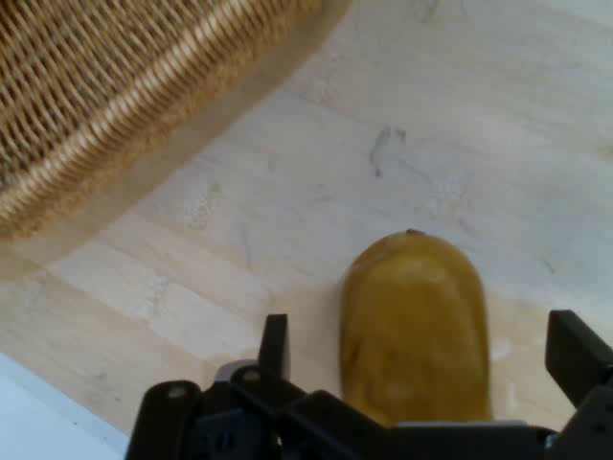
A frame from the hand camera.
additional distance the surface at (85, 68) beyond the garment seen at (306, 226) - No garment in this image
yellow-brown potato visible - True
